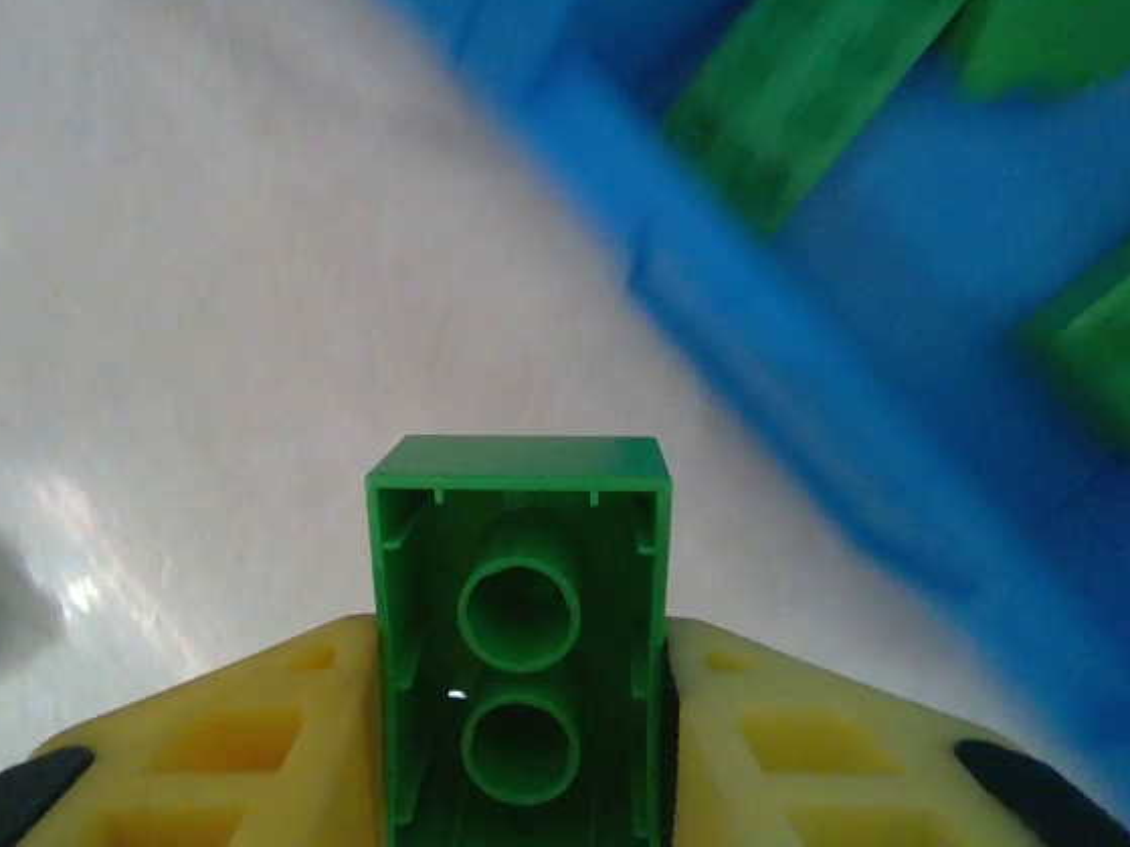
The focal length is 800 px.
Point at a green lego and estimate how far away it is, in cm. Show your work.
Pixel: (520, 548)
Opposite edges: (383, 641), (664, 641)
Size in pixels = 664 − 383 = 281 px
Physical size ≈ 2.9 cm
Depth = focal length × physical size / size in pixels = 800 × 2.9 / 281 = 8.3 cm
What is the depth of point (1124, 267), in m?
0.153
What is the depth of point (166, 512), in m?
0.184
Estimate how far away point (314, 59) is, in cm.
18.3
